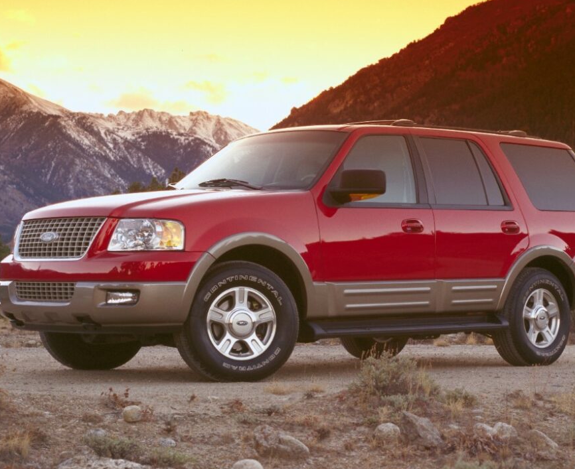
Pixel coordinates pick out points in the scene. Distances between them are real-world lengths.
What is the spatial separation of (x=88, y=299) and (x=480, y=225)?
3.74m

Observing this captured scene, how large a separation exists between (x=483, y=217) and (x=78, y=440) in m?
4.99

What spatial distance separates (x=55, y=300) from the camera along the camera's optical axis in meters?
8.45

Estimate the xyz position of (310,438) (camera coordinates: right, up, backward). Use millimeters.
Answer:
(137, -1222, -6600)

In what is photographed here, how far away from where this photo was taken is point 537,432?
22.4ft

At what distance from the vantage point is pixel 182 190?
914cm

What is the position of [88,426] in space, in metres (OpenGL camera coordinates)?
(-1.17, -1.14, -6.55)

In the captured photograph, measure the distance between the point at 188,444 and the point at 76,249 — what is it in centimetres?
256

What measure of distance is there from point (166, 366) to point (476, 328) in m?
2.87

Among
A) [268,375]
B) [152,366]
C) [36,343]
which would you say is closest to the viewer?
[268,375]

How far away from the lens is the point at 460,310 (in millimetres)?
9848

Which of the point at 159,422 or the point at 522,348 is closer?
the point at 159,422

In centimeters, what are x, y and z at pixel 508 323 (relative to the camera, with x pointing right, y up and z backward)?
(204, -82, -1020)

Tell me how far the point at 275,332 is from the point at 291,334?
0.13m

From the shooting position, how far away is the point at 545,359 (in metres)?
10.6

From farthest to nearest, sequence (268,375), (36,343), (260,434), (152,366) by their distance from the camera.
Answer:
1. (36,343)
2. (152,366)
3. (268,375)
4. (260,434)

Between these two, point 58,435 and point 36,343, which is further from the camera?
point 36,343

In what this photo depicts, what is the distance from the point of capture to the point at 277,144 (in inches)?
380

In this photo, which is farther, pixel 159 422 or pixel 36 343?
pixel 36 343

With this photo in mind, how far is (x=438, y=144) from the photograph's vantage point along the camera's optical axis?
9.90 m

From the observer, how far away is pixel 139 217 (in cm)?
820

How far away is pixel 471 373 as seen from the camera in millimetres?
9931

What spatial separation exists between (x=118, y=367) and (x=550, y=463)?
4.92 meters
